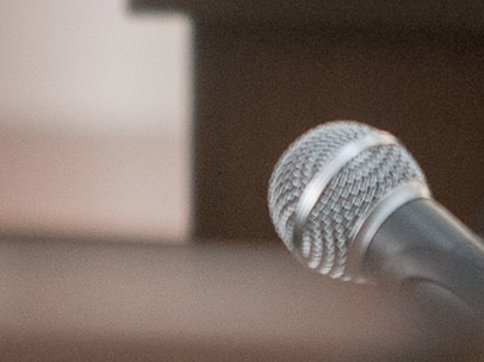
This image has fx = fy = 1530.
the metal band on microphone at (330, 174) span ... 4.6 cm
the silver microphone head at (335, 189) depth (from camera) ... 50.9 cm
